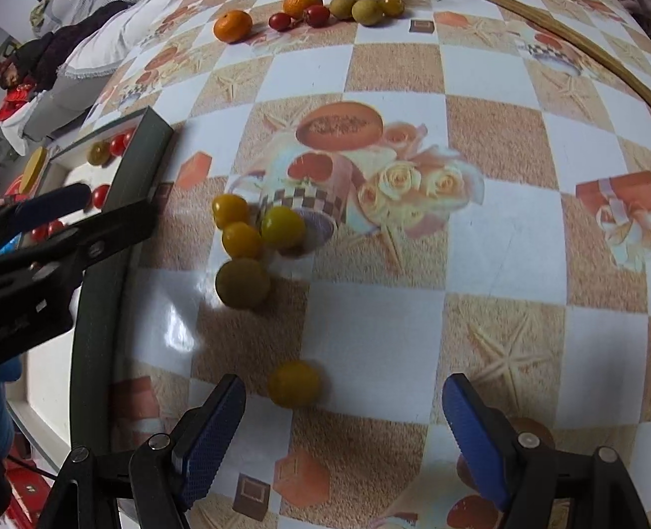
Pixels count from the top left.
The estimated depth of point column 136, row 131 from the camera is 0.18 m.
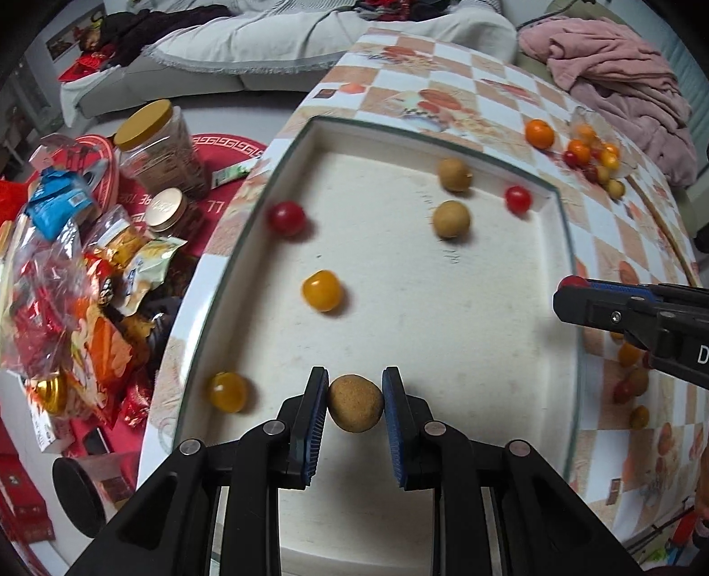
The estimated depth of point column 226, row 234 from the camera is 0.18 m.
